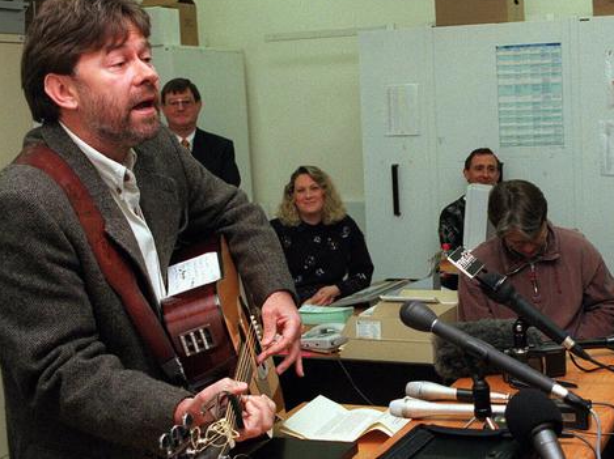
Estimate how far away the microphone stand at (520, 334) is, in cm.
227.5
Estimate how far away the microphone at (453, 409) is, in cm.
208.7
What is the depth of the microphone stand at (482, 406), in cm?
195.4
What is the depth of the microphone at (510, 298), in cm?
203.1
